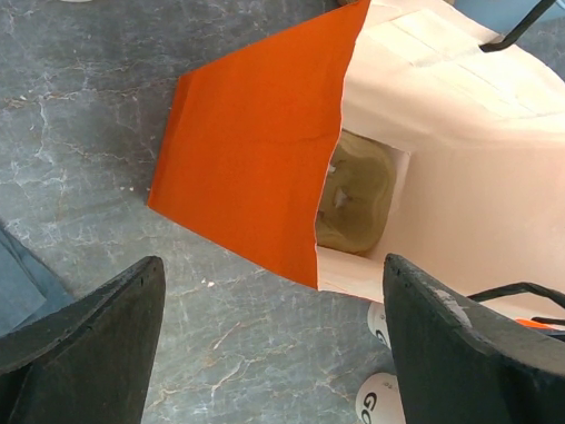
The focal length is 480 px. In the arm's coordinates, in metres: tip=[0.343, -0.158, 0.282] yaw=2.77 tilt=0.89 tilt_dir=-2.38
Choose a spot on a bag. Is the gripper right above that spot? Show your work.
Bag: at (534, 181)
Going straight down, the gripper lands at: (122, 200)
Offset right in the picture ≈ 0.235 m
Offset up in the picture ≈ 0.016 m
Picture right, in the arm's axes = (cos(yaw), sin(yaw)) = (cos(2.77), sin(2.77)) = (-0.932, 0.363)
Picture up, in the arm's axes = (-sin(yaw), cos(yaw)) = (-0.363, -0.932)
Move = offset right · picture right + offset up · picture up = 0.235 · (-0.932, 0.363) + 0.016 · (-0.363, -0.932) = (-0.225, 0.070) m
Target = tip + move = (0.343, -0.158) + (-0.225, 0.070) = (0.118, -0.088) m
Length of the move = √((-0.225)² + 0.070²) = 0.236 m
Lined up (within 0.02 m)? 0.236 ≥ 0.02, so no
